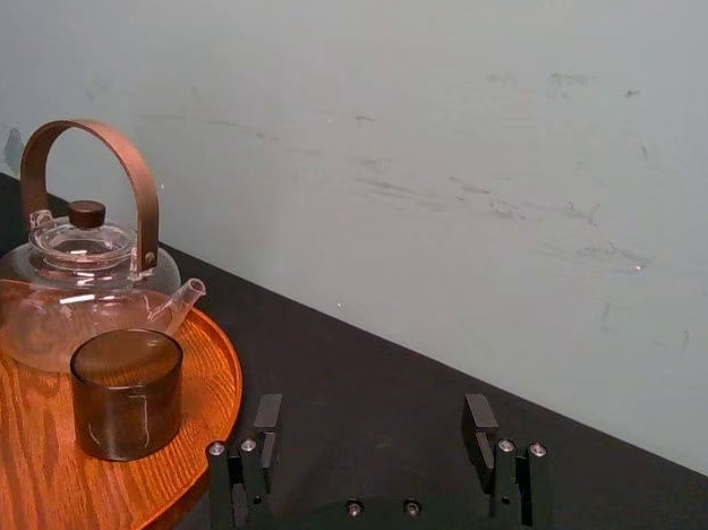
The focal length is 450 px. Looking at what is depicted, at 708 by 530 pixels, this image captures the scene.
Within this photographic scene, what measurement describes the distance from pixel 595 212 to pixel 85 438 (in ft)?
1.38

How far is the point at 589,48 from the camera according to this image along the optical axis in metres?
0.35

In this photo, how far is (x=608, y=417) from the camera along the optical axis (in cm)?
41.5

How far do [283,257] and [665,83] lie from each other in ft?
1.32

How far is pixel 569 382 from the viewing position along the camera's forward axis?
1.393 feet

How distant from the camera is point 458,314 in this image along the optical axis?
45.9 cm

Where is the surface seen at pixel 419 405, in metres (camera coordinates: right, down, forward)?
(0.059, 0.127, 0.397)

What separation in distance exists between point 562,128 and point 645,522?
1.025 ft

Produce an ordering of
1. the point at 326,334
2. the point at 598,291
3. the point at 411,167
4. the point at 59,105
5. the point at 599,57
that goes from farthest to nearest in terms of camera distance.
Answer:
the point at 59,105
the point at 326,334
the point at 411,167
the point at 598,291
the point at 599,57

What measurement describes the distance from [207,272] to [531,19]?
0.45 metres

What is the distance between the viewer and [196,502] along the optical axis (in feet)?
0.87

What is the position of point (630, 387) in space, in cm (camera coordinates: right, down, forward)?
(25.3, 11.3, 40.0)

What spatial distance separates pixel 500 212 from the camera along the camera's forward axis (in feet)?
1.37

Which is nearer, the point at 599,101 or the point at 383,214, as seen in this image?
the point at 599,101

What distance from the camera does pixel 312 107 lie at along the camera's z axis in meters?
0.48

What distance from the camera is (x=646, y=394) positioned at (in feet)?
1.30

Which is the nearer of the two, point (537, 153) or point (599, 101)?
point (599, 101)

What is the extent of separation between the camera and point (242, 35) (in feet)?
1.62

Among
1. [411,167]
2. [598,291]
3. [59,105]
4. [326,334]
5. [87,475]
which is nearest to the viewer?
[87,475]

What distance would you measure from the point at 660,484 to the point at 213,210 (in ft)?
1.79

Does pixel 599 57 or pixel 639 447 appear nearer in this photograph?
pixel 599 57

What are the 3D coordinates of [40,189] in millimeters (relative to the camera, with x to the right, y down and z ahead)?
(-258, -62, 367)

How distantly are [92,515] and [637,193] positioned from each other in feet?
1.46
